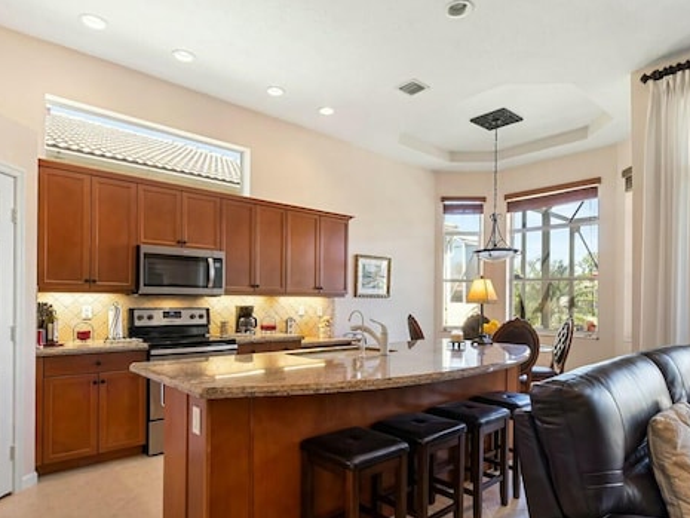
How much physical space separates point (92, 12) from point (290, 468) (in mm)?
3439

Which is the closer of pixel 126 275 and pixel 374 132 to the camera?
pixel 126 275

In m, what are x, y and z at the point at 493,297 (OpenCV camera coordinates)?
(1.79, 0.47, 5.34)

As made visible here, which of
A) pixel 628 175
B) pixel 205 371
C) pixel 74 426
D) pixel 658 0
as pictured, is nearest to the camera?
pixel 205 371

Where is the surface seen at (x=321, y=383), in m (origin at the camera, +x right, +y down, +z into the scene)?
(-0.10, 0.57, 2.07)

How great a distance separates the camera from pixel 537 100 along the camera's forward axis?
16.3 feet

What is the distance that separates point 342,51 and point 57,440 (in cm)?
373

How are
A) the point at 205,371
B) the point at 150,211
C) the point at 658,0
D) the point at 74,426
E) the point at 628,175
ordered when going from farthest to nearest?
the point at 628,175 > the point at 150,211 > the point at 74,426 > the point at 658,0 > the point at 205,371

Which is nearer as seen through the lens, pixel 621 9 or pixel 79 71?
pixel 621 9

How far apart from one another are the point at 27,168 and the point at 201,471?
2.61 meters

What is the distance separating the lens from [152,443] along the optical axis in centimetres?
387

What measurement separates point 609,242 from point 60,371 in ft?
19.8

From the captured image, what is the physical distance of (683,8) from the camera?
302cm

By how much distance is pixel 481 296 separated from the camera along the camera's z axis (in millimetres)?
5264

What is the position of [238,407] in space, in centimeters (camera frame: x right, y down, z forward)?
(-49, 69, 214)

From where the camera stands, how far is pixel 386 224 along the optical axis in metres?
6.60

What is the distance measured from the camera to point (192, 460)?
2.17m

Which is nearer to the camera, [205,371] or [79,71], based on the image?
[205,371]

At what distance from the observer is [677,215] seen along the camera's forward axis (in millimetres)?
3473

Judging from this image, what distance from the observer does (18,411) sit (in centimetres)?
325

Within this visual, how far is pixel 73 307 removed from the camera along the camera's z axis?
4045 millimetres

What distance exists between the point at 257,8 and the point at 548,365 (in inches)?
220

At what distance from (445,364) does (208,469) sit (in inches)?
54.8
